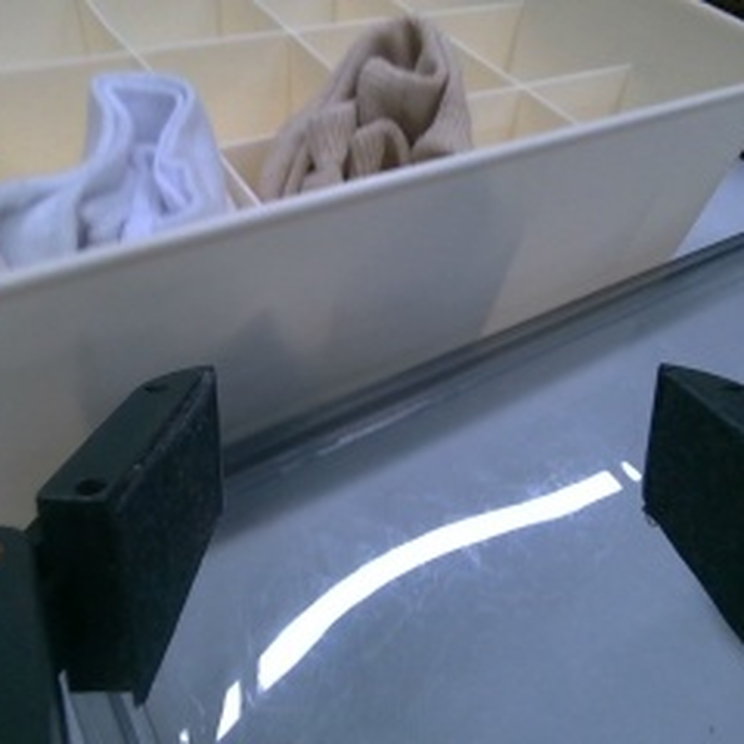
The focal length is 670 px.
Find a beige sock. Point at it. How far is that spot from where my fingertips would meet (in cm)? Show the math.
Where the fingertips would meet: at (428, 410), depth ≈ 11.2 cm
Beige sock: at (385, 119), depth ≈ 15.8 cm
Forward = object depth - fingertip depth = 15.8 - 11.2 = 4.6 cm
Right of the fingertips ≈ -0.5 cm
Down from the fingertips ≈ -6.6 cm
Straight-line distance = sqrt(forward^2 + right^2 + down^2) = sqrt(4.6^2 + (-0.5)^2 + (-6.6)^2) = 8.1 cm
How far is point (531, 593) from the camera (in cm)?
15.7
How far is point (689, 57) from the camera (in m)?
0.235
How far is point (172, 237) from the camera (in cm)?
11.3
